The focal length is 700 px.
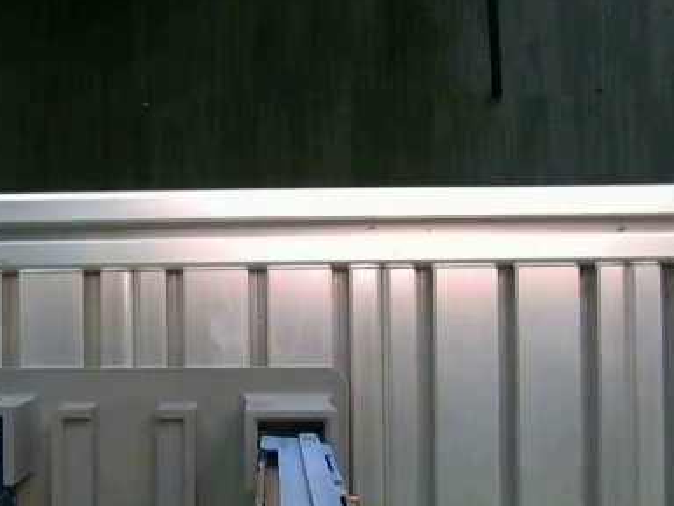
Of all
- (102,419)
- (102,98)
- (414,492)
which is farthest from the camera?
(102,98)

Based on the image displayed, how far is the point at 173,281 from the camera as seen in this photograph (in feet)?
1.07

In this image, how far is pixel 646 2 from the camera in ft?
4.11

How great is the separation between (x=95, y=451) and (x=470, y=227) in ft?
0.68

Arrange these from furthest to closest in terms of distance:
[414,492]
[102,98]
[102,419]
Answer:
[102,98], [414,492], [102,419]

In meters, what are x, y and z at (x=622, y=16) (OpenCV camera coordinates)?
(0.476, -0.395, 1.246)

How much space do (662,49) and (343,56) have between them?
0.54 m

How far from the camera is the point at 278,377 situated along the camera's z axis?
1.043 feet

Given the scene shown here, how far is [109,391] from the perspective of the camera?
0.31 m

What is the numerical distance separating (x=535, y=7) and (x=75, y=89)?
0.78m

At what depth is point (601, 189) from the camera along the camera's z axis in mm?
350

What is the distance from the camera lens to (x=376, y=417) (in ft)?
1.08

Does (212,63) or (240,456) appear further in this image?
(212,63)

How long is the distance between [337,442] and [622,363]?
0.15 metres

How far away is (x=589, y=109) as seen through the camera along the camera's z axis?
1.22m

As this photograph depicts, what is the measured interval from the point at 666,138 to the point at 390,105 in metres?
0.47

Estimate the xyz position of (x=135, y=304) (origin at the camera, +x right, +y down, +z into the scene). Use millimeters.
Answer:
(-96, 24, 322)

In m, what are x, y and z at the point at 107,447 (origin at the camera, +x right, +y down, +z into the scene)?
(-0.106, 0.090, 0.305)

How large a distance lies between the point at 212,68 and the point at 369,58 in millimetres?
261

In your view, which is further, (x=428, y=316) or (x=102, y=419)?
(x=428, y=316)

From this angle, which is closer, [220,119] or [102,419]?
[102,419]

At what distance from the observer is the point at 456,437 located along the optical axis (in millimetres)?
334

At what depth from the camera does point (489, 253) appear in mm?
343
